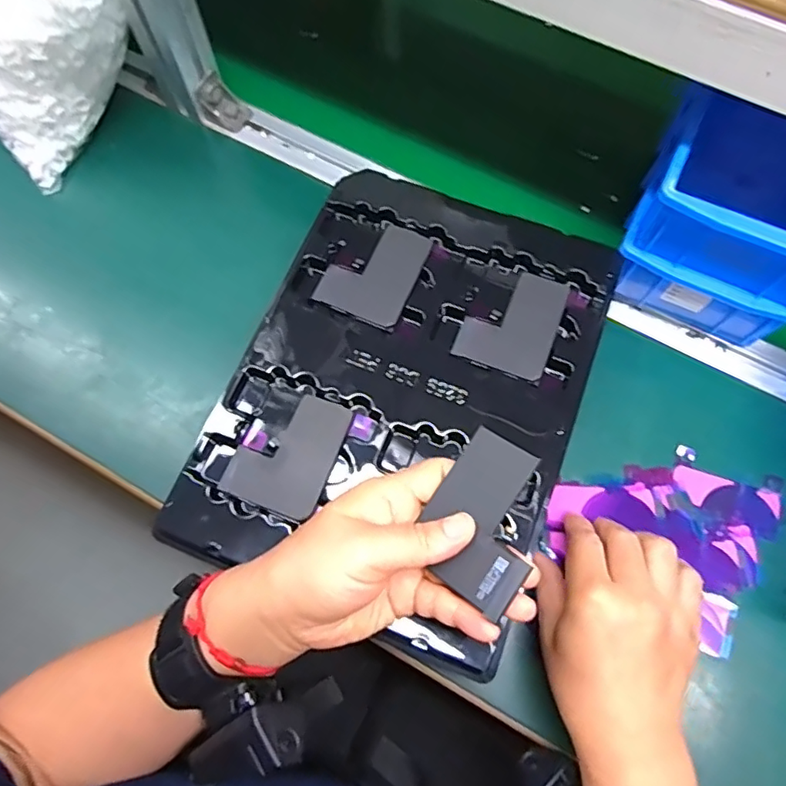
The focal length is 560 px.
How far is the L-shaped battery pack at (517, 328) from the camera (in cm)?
37.6
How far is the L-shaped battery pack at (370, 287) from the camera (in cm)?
39.0
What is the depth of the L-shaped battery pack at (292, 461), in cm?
34.8
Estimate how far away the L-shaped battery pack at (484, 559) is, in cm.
27.8
